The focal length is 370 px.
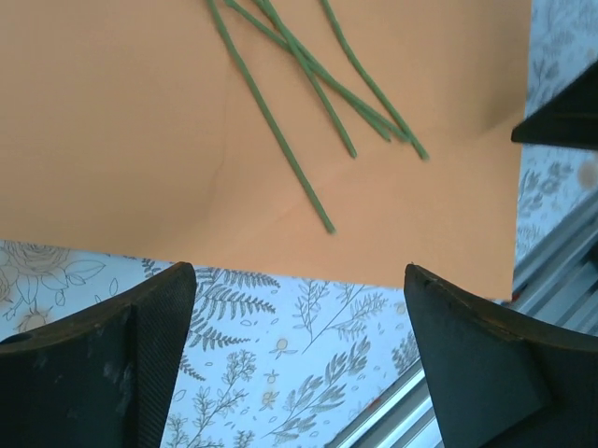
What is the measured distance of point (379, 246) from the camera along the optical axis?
312mm

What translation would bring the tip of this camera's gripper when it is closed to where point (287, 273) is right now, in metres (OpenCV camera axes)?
(-0.008, 0.019, 0.141)

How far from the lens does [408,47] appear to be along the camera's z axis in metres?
0.331

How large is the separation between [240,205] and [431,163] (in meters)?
0.176

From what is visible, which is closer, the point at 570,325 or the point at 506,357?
the point at 506,357

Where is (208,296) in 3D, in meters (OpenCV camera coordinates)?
(-0.065, 0.054, 0.276)

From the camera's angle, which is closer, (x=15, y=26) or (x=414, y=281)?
(x=414, y=281)

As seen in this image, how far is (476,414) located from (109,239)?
24.9 cm

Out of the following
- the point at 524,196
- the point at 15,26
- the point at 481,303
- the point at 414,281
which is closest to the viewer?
the point at 481,303

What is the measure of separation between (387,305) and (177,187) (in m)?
0.196

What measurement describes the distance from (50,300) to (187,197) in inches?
4.57

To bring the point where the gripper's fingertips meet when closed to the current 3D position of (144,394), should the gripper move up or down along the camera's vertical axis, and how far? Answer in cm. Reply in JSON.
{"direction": "down", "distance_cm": 2.9}

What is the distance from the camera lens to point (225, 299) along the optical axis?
0.279m

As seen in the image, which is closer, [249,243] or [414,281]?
[414,281]

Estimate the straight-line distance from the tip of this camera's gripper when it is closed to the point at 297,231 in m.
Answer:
0.146

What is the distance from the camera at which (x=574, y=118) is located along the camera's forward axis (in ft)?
0.888

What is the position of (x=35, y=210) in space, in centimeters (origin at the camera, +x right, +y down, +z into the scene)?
(-17.9, -1.0, 24.9)

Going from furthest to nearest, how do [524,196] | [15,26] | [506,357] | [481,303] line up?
[524,196], [15,26], [481,303], [506,357]

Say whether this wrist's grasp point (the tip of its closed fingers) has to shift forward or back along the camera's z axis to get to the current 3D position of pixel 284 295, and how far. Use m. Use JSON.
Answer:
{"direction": "forward", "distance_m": 0.141}

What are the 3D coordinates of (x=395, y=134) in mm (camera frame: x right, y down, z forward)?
(88, -79, 322)

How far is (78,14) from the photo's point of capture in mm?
262

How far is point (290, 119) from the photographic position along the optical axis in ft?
0.978

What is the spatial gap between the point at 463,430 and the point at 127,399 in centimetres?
8.7

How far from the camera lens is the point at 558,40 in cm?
37.6

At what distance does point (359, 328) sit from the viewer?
304mm

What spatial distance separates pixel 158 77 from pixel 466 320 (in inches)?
10.61

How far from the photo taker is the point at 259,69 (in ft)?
0.963
